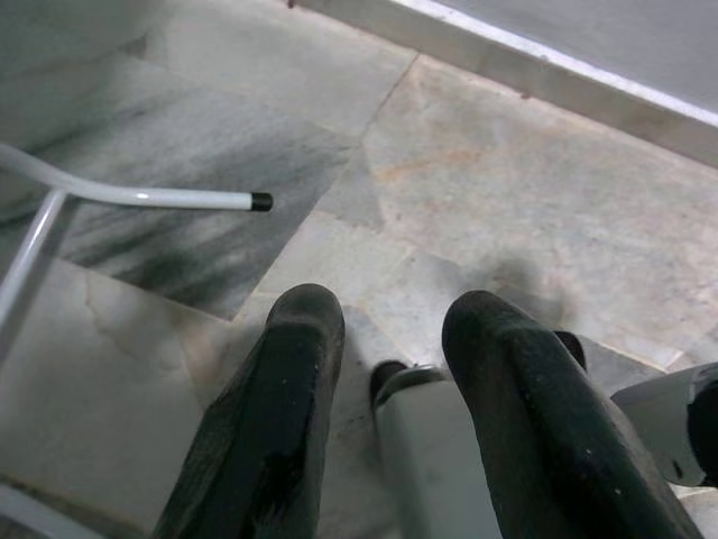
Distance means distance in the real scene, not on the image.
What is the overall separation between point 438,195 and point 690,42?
0.346 meters

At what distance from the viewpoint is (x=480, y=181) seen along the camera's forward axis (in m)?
0.680

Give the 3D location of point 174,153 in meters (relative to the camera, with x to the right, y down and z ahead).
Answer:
(-0.279, -0.177, 0.667)

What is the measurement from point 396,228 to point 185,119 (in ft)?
1.162

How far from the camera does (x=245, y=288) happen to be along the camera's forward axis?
64.5cm

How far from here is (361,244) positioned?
65.9 centimetres

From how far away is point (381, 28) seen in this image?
680 mm

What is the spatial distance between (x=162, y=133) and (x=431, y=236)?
0.427 m

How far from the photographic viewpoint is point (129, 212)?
0.650 meters

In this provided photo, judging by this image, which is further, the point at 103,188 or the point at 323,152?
the point at 323,152

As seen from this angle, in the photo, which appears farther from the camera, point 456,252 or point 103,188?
point 456,252

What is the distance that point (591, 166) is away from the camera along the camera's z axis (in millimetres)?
692

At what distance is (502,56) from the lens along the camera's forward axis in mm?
645

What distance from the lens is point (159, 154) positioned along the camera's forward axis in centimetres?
66.6

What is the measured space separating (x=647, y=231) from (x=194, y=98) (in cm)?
71.2

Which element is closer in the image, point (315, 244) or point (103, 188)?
point (103, 188)

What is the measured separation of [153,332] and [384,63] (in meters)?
0.522

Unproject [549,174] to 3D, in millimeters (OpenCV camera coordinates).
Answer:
(280, -149, 687)

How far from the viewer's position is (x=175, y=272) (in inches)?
25.31

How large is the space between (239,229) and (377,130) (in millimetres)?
251

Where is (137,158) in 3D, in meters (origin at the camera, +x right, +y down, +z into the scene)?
(-0.333, -0.169, 0.665)
